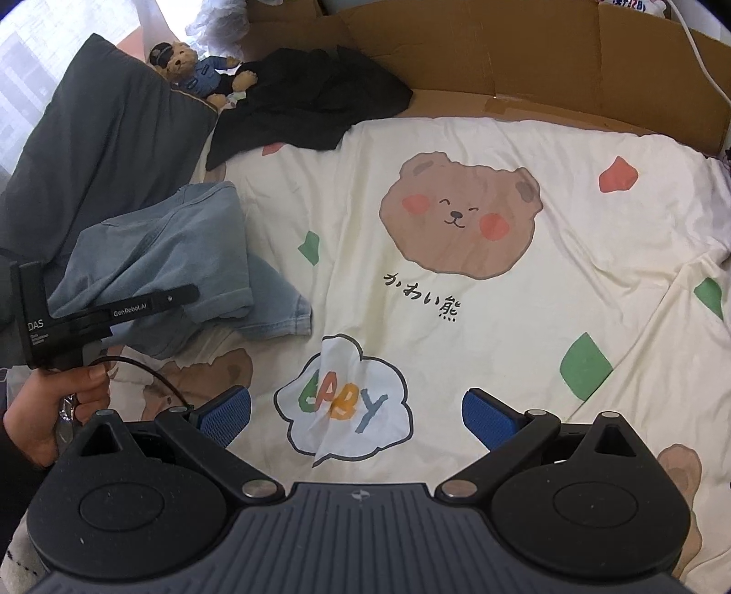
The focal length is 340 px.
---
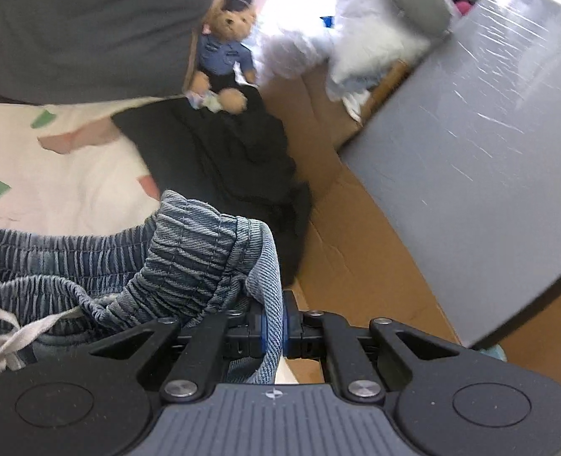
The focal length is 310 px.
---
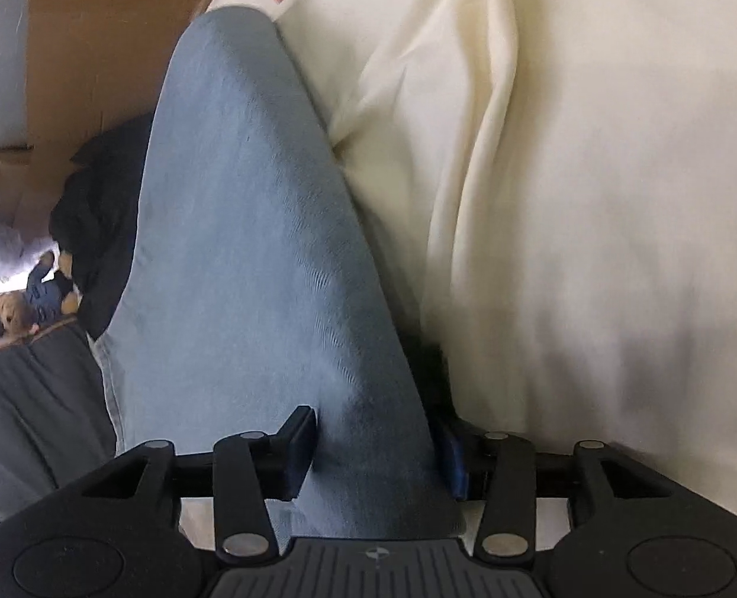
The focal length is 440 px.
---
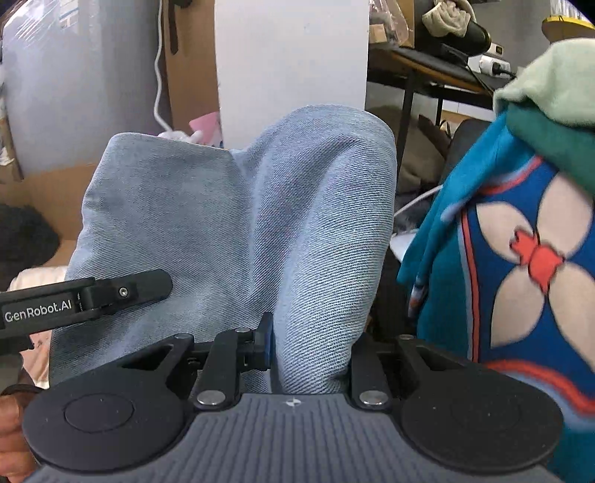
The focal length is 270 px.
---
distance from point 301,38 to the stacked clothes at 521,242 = 401 mm
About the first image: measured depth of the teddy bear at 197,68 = 615 mm
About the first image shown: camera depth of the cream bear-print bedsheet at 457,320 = 343 mm
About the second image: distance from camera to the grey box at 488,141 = 396 mm
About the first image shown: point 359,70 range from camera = 583 mm
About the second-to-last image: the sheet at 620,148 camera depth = 91 mm
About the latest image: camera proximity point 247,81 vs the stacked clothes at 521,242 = the stacked clothes at 521,242
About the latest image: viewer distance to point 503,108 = 135 mm
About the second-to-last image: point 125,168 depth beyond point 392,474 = 449 mm
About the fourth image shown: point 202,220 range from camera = 158 mm
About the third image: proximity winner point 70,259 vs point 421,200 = point 421,200
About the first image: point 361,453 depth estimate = 301 mm
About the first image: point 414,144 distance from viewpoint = 496 mm
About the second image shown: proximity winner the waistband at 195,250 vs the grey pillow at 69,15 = the waistband
